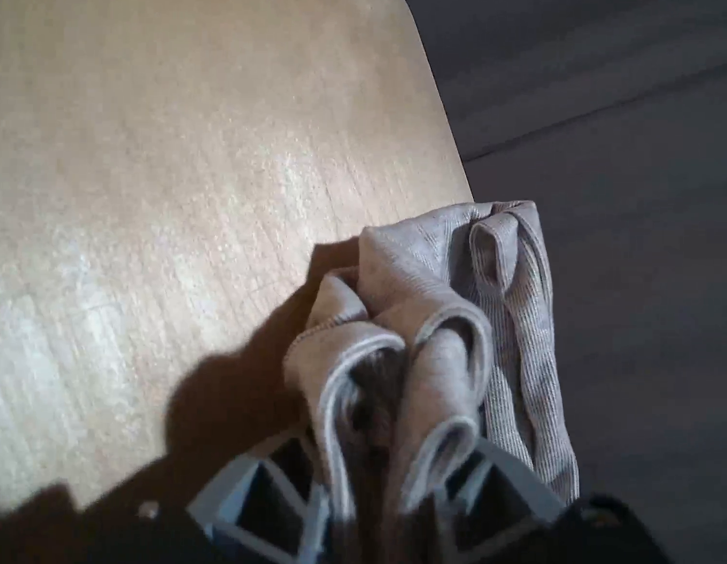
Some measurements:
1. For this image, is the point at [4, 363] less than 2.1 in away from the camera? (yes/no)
No.
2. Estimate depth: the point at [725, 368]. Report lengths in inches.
About 29.2 in.
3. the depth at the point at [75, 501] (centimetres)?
About 8.0 cm.
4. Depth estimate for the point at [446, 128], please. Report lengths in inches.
About 13.6 in.
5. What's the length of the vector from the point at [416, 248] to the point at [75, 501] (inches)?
About 4.7 in.
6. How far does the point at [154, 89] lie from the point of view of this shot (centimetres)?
About 12.0 cm.
